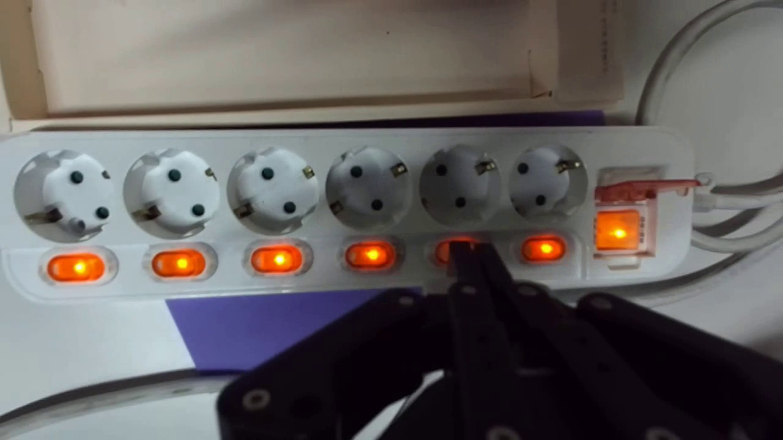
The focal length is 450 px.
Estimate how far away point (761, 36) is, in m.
0.259
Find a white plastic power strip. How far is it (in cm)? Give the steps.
Position in the image: (610, 153)
Endpoints: (346, 129), (348, 288)
Span in pixels = √((348 - 346)² + (288 - 129)²) = 159 px
True span ≈ 7.3 cm
Depth = focal length · true span / span in pixels = 450 · 7.3 / 159 = 20.7 cm
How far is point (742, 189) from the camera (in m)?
0.268
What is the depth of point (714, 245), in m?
0.249
